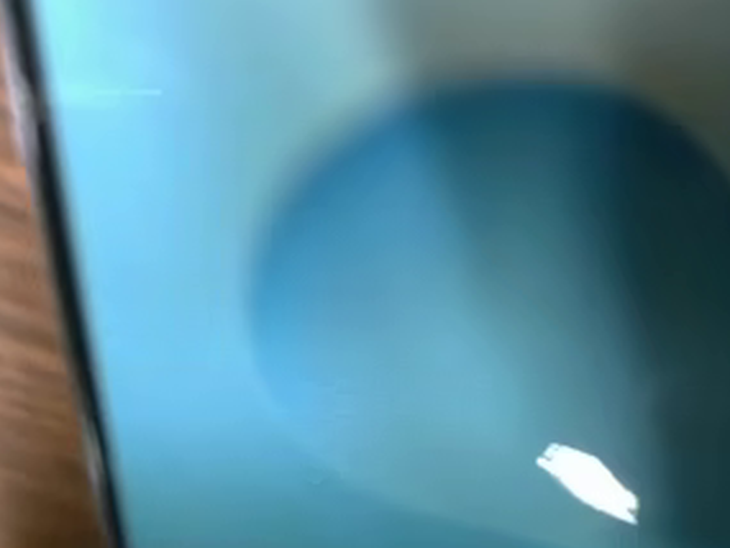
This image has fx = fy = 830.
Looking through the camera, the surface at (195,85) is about 66 mm away.
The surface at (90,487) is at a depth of 88 mm.
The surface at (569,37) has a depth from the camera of 63 mm.
